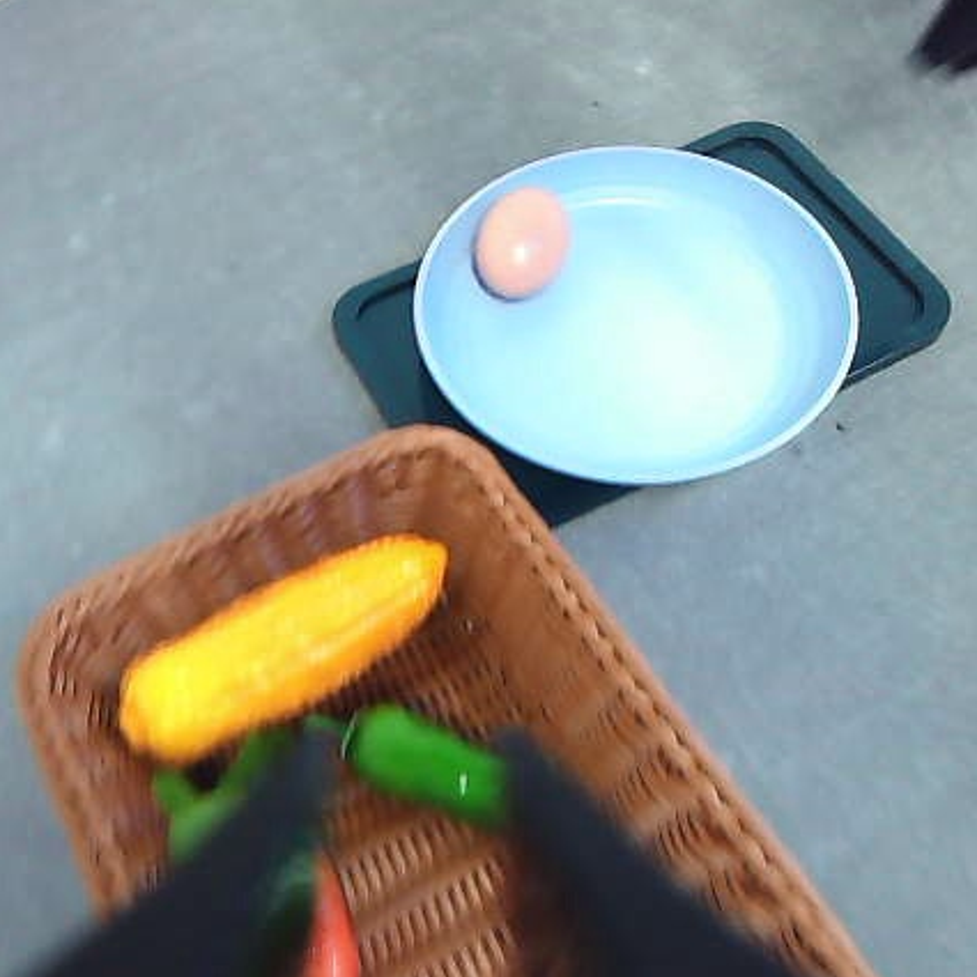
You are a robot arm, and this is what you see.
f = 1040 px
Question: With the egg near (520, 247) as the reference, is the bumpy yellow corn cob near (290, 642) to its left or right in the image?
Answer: left

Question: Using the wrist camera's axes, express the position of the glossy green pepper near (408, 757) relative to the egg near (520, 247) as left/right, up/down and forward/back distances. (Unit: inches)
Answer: 2.1 inches to the left, then 8.5 inches down, then 5.1 inches back

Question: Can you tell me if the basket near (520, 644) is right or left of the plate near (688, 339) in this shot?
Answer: left

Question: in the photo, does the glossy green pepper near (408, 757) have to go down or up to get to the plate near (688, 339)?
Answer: up

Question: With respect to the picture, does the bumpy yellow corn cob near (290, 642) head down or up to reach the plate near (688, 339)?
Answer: up

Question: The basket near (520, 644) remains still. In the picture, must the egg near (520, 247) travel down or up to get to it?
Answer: down

